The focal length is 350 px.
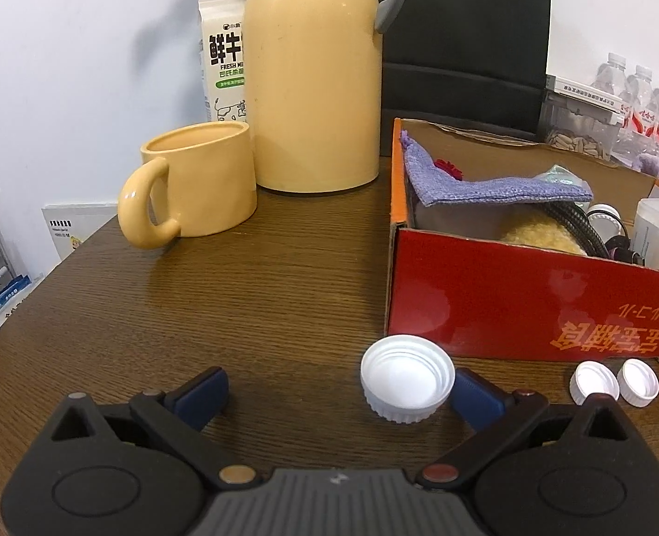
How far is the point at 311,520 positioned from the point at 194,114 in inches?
26.77

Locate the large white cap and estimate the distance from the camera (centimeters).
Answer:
(406, 384), 13.4 centimeters

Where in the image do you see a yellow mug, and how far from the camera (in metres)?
[194, 189], 0.246 metres

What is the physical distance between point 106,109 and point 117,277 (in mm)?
621

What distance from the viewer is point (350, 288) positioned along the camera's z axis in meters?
0.211

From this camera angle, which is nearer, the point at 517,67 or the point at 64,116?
the point at 517,67

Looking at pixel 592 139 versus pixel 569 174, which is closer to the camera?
pixel 569 174

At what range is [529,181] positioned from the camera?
0.151 m

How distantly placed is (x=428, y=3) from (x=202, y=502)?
0.481m

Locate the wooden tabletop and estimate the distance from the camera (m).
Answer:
(273, 280), 0.221 m

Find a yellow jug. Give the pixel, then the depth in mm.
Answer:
(315, 84), 270 mm

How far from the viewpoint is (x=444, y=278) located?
0.439ft

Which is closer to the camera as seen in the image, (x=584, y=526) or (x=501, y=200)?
(x=584, y=526)

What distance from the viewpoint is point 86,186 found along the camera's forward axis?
0.732m

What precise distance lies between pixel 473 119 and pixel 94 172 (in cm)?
83.8

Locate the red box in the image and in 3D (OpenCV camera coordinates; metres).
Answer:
(519,298), at (0.081, 0.012, 0.132)

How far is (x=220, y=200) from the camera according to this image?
26.1 centimetres

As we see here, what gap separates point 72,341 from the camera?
174 mm

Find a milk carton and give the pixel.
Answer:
(224, 66)

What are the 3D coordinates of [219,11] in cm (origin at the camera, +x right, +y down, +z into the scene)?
(-13.6, -31.4, 32.3)

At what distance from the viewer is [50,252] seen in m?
0.924

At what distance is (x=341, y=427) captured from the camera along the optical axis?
13.5 cm

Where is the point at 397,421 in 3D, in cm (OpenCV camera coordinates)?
(2.8, 6.5, 13.4)
